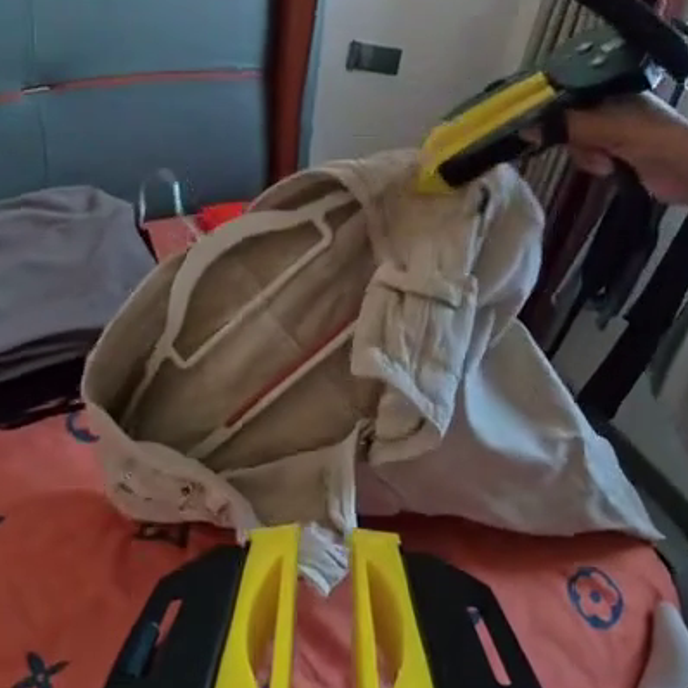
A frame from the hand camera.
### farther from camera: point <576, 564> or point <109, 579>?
Point <576, 564>

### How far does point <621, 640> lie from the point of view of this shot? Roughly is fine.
18 inches

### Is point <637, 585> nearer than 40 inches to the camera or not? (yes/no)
Yes

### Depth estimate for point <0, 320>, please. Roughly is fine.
22 inches

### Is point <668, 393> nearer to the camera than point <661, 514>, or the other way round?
Point <668, 393>

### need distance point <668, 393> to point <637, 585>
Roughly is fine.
42 inches

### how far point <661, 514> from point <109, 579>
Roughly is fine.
81 inches

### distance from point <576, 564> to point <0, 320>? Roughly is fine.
32 inches

